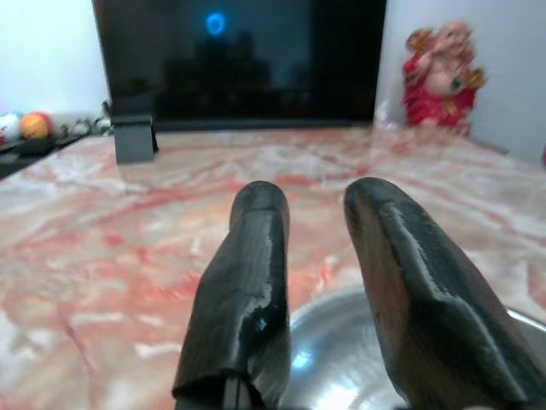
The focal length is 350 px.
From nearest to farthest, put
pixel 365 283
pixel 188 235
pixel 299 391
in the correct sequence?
pixel 365 283
pixel 299 391
pixel 188 235

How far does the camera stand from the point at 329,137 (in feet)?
2.533

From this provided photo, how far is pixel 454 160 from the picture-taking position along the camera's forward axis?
605 millimetres

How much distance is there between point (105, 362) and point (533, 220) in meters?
0.443

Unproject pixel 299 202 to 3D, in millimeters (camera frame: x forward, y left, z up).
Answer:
(435, -32, 1)

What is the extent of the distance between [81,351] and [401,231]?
231 millimetres

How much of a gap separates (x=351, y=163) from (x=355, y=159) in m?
0.032

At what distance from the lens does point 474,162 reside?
59.6 centimetres

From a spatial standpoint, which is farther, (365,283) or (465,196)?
(465,196)

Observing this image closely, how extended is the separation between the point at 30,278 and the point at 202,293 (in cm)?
30.4

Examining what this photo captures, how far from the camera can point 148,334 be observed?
0.234 meters

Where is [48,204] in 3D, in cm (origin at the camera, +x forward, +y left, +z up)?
(43.9, 28.8, -0.2)

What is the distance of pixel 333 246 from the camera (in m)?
0.336

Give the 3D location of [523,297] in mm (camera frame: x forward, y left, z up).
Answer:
(267, -194, -74)

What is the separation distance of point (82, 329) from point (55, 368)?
3.2 cm

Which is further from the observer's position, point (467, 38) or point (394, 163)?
point (467, 38)

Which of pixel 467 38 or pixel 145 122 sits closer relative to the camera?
pixel 145 122

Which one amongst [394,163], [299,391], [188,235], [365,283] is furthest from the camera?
[394,163]

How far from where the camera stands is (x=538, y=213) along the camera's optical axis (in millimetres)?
406

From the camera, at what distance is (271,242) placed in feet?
0.231

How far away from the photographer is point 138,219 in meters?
0.395

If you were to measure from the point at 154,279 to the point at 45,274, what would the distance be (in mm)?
99

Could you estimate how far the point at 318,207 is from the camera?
1.380 feet
